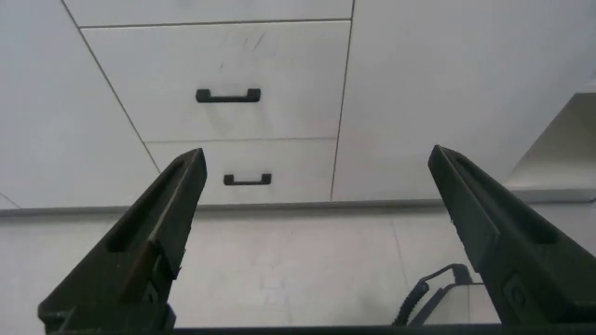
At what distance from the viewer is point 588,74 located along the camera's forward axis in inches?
19.22

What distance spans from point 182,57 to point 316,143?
0.275 m

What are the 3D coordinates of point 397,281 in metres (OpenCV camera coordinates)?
(0.242, 0.267, 0.730)

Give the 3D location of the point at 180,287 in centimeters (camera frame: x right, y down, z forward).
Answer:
(-27.9, 27.7, 72.1)

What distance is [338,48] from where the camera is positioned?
0.437 m

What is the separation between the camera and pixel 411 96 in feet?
1.658

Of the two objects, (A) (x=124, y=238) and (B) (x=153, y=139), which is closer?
(A) (x=124, y=238)

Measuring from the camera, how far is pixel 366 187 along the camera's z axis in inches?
27.57

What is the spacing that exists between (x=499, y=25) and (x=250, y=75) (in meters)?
0.362

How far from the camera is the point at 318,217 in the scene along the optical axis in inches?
32.82

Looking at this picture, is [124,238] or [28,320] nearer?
[124,238]

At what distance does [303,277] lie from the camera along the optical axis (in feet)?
2.413

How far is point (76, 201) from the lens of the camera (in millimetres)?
708

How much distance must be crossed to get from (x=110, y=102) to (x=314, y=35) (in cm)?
34.9

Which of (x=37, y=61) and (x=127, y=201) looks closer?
(x=37, y=61)

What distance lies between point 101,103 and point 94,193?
0.281 metres

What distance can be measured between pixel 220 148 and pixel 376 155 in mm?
312

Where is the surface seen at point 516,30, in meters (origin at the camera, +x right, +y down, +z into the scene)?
(0.311, -0.200, 0.424)

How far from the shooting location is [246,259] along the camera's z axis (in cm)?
76.1

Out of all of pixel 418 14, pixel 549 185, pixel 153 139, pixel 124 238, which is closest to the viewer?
pixel 124 238

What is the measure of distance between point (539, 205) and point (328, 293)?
66.1cm

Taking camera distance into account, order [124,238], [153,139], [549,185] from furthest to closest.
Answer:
[549,185] > [153,139] > [124,238]

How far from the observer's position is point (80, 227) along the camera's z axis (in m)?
0.807
